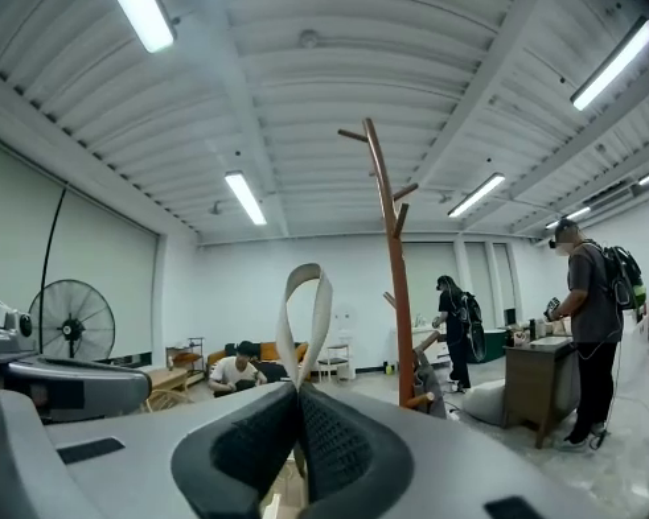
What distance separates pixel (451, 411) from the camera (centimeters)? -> 192.2 cm
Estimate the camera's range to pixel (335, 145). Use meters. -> 2.502 m
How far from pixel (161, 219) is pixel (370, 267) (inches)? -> 181.4 in
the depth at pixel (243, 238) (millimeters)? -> 4504 mm
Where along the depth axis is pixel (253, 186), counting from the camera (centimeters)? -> 312.7 cm
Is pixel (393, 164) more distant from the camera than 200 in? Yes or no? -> no
